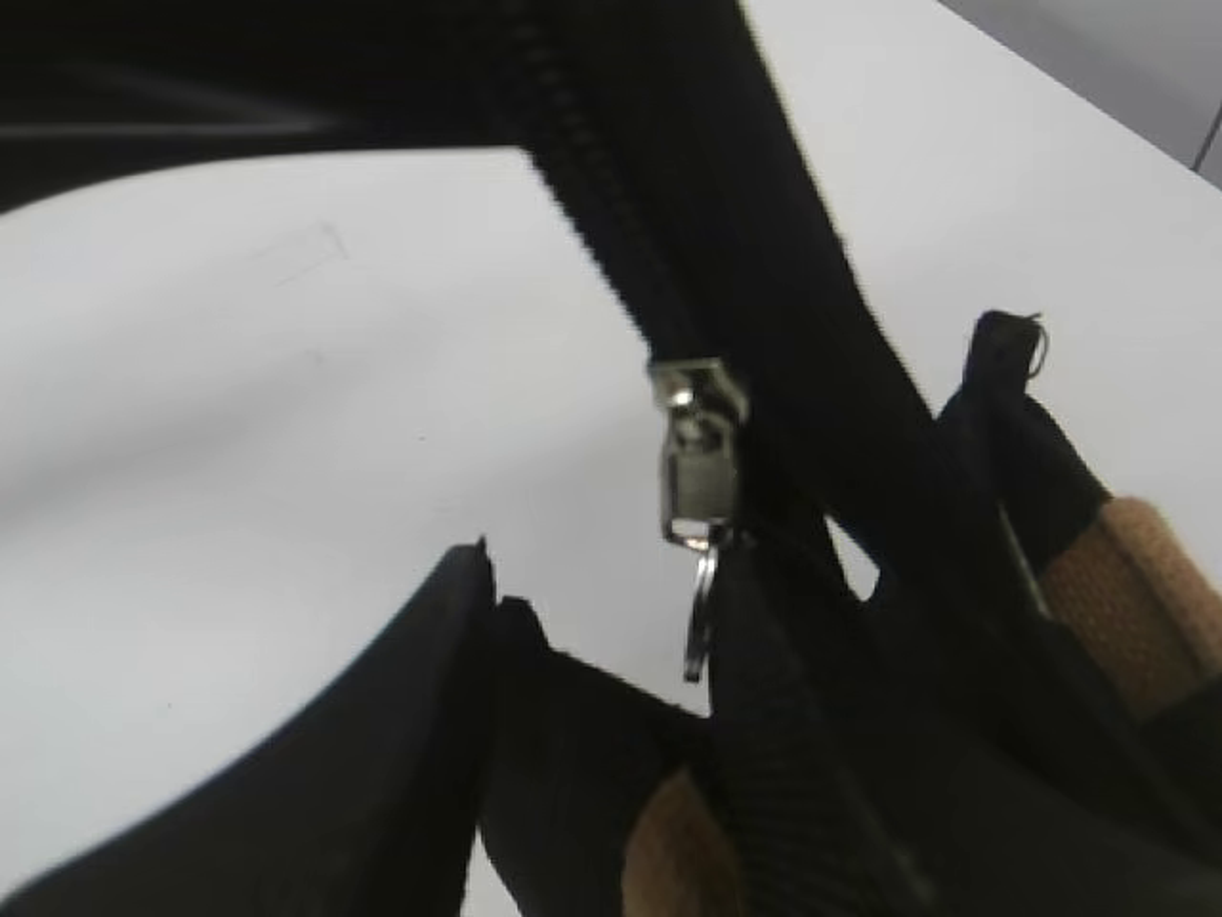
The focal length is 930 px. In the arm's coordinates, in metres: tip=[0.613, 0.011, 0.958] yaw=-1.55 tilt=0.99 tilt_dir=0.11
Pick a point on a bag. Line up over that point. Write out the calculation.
Bag: pixel (927, 725)
Spot straight below the gripper: (685, 847)
Error right in the image: about 0.031 m
Error up in the image: about -0.023 m, after correcting for the viewing angle (in raw pixels, the point is above the landing spot)
Image right, in the arm's axes = (cos(yaw), sin(yaw)) = (cos(-1.55), sin(-1.55)) = (0.021, -1.000)
Image up, in the arm's axes = (-sin(yaw), cos(yaw)) = (1.000, 0.021)
Move = error right * image right + error up * image up = 0.031 * (0.021, -1.000) + (-0.023) * (1.000, 0.021) = (-0.022, -0.031) m
Goal = tip + move = (0.613, 0.011) + (-0.022, -0.031) = (0.591, -0.020) m
Distance to move = sqrt((-0.022)^2 + (-0.031)^2) = 0.038 m
Already lined up (within 0.02 m)? 0.038 >= 0.02, so no
